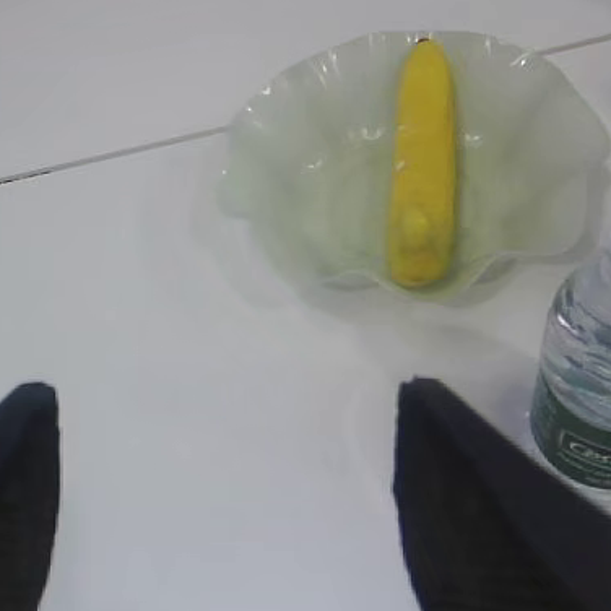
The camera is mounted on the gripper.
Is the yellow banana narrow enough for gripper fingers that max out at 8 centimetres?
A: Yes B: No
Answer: A
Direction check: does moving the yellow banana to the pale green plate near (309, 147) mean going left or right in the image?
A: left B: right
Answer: A
